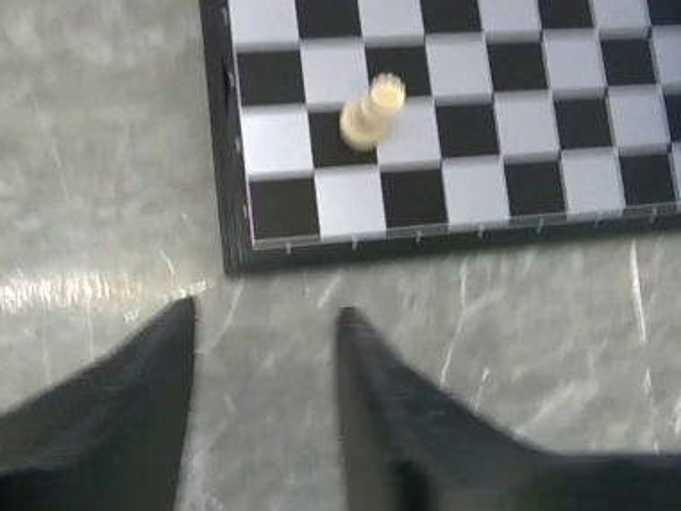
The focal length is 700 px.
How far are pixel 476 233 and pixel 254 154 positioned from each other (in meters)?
0.127

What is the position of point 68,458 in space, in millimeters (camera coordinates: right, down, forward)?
(-27, 20, 68)

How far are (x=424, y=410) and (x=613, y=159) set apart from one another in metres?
0.359

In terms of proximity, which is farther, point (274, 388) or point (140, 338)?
point (274, 388)

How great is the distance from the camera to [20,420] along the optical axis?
3.24 inches

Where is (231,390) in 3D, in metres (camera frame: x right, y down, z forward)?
(-0.058, 0.071, 0.370)

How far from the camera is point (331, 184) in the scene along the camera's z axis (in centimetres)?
37.0

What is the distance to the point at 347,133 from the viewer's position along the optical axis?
14.46 inches

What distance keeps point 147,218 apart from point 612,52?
285mm

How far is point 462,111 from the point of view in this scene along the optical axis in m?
0.391

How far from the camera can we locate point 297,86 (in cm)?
37.1

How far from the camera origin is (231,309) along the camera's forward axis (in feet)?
1.226

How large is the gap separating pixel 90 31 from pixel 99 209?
0.100 metres

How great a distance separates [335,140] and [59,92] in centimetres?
15.1

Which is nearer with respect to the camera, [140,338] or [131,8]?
[140,338]

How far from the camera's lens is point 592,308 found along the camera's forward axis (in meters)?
0.420

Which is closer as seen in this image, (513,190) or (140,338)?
(140,338)

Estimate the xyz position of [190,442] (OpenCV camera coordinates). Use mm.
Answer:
(-78, 97, 363)

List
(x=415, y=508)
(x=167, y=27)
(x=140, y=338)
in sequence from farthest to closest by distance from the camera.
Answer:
(x=167, y=27) → (x=140, y=338) → (x=415, y=508)

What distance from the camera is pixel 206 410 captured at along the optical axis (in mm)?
366

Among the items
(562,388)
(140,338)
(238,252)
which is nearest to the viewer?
(140,338)

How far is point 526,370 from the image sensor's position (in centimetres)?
40.7

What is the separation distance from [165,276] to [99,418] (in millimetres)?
292
